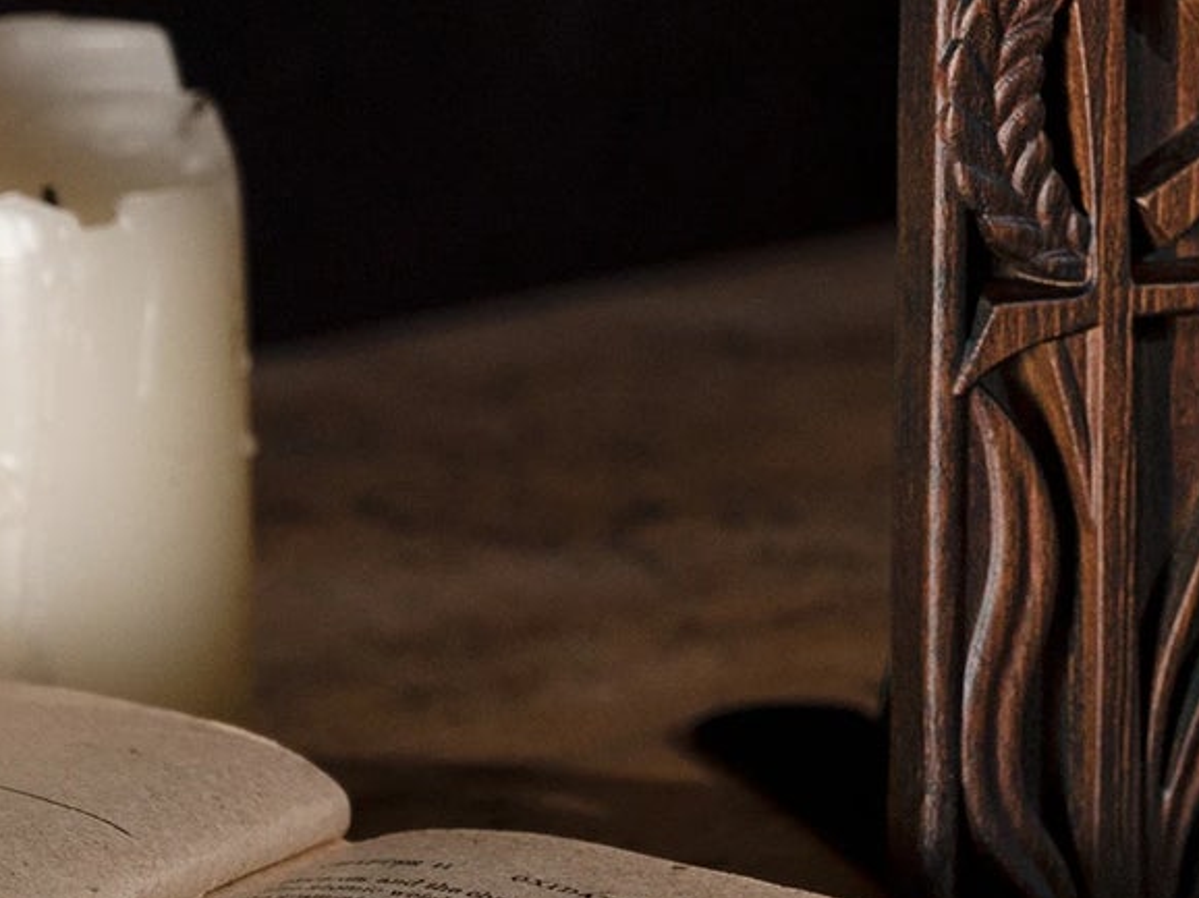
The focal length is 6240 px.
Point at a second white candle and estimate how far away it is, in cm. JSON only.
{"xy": [57, 366], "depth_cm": 78.2}
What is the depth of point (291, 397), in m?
1.002
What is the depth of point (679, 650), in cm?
87.1
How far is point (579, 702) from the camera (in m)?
0.850
